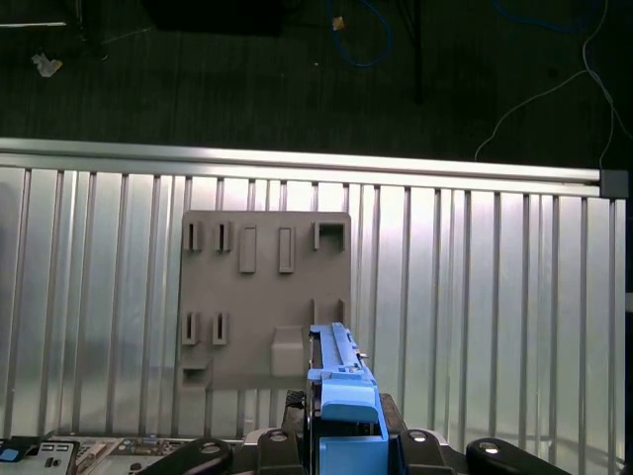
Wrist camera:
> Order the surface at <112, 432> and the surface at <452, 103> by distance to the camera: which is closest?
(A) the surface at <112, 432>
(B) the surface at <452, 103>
A
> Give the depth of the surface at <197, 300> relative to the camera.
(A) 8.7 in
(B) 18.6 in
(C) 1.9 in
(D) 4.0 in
B
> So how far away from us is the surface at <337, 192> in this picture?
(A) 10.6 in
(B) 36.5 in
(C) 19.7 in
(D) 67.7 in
C
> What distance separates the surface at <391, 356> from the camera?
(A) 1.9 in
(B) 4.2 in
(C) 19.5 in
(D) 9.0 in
C
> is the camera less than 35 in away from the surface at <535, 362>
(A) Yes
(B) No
A
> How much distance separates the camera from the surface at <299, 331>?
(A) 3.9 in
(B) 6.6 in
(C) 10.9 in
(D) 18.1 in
D
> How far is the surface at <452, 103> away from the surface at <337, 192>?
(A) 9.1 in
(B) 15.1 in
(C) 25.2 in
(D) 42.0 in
D
